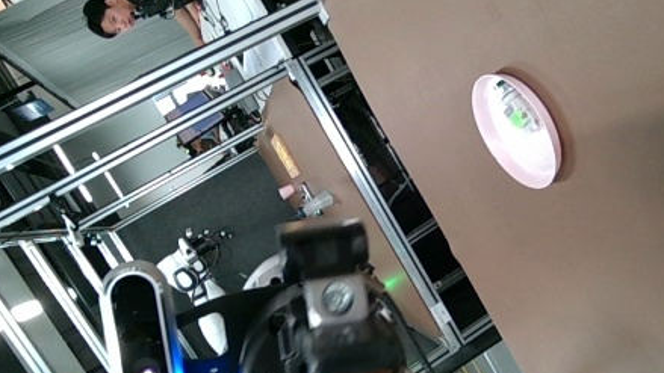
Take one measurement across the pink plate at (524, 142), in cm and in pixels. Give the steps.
True size: about 17.9 cm
Edges: (483, 77), (552, 180)
Size in the image = sqrt((552 - 483)^2 + (180 - 77)^2) = 124 px
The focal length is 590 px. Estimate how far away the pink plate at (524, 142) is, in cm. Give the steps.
Depth = focal length * true size / size in the image = 590 * 17.9 / 124 = 85.2 cm
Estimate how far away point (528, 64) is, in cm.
76.1
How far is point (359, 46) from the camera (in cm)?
129.3
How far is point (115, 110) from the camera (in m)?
1.323
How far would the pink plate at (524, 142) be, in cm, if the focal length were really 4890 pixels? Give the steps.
Depth = focal length * true size / size in the image = 4890 * 17.9 / 124 = 705.9 cm
